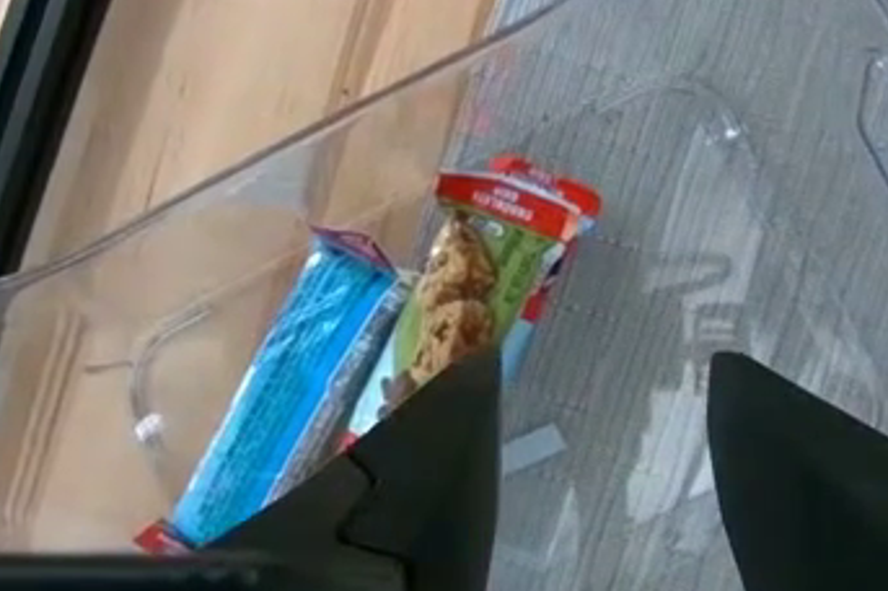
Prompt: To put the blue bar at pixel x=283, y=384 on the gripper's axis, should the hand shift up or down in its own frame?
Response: It's down in the gripper's frame.

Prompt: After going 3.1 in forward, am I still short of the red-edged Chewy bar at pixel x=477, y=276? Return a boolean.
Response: True

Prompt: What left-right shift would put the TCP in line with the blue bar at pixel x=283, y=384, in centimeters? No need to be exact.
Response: Around 9 cm left.

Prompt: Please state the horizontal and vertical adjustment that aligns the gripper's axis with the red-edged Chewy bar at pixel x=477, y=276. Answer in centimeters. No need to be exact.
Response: It's 3 cm left and 4 cm down.

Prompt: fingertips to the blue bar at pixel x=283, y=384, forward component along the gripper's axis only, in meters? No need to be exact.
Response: 0.13 m forward.

